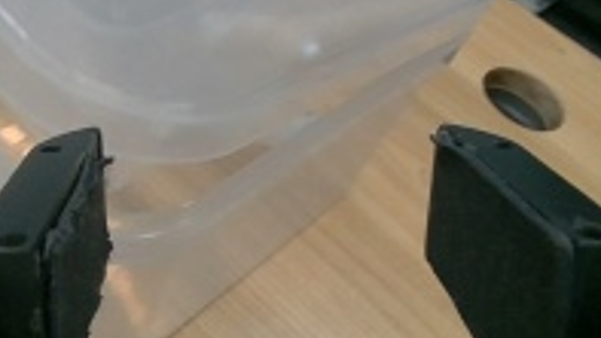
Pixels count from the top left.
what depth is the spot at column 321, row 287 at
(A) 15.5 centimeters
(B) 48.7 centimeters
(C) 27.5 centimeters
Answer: (C) 27.5 centimeters
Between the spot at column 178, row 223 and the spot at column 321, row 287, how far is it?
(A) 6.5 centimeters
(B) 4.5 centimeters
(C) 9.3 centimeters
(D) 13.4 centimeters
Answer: (D) 13.4 centimeters
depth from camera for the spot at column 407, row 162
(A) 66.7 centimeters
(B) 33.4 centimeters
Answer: (B) 33.4 centimeters
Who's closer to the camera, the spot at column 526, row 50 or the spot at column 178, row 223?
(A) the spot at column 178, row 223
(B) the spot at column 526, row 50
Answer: (A) the spot at column 178, row 223
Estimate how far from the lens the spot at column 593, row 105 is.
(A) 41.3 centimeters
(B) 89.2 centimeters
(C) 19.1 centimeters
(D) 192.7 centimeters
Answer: (A) 41.3 centimeters
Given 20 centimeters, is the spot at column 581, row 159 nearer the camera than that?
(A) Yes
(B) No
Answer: (B) No
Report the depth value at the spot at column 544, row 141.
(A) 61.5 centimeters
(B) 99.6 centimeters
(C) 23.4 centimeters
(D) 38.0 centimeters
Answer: (D) 38.0 centimeters
